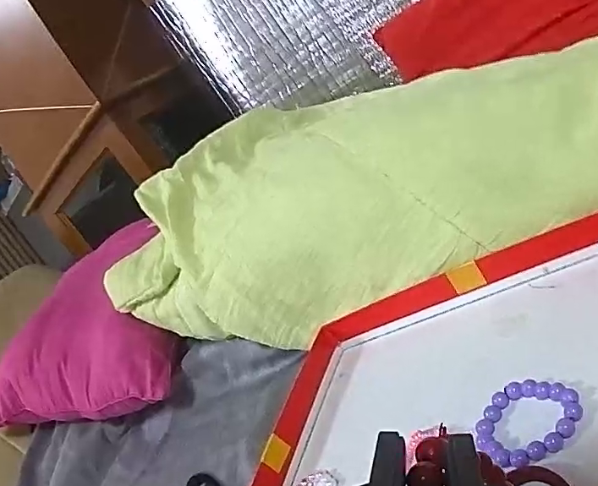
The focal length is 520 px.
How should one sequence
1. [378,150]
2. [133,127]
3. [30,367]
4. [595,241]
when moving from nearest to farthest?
[595,241]
[378,150]
[30,367]
[133,127]

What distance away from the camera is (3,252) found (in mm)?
4241

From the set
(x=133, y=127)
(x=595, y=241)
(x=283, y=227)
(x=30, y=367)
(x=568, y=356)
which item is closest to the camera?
(x=568, y=356)

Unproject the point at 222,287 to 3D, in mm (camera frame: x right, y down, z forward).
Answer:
(-72, 40, 480)

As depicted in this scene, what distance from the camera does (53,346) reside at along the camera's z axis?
68.2 centimetres

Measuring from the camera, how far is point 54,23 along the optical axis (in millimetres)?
939

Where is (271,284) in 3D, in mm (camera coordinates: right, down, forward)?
(-24, 36, 455)

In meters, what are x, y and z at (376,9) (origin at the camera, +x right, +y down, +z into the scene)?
(0.121, -0.430, 0.879)

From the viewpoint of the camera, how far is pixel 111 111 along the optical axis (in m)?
0.963

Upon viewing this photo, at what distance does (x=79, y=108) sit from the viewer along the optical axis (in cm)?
99.0

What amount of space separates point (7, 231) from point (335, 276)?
187.42 inches

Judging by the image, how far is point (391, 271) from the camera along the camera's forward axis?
400 mm

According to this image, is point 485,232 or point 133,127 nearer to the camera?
point 485,232

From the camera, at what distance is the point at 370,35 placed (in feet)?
2.986

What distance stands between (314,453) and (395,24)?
29.62 inches

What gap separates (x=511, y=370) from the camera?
0.902 ft

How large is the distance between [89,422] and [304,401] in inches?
18.22

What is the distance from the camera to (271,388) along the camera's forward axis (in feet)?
1.619

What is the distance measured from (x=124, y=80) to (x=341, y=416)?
0.892m

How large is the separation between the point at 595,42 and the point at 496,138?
0.154 m

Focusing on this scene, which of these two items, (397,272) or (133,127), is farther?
(133,127)

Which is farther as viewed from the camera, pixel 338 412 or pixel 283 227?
pixel 283 227

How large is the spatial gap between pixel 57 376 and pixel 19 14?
2.528 ft
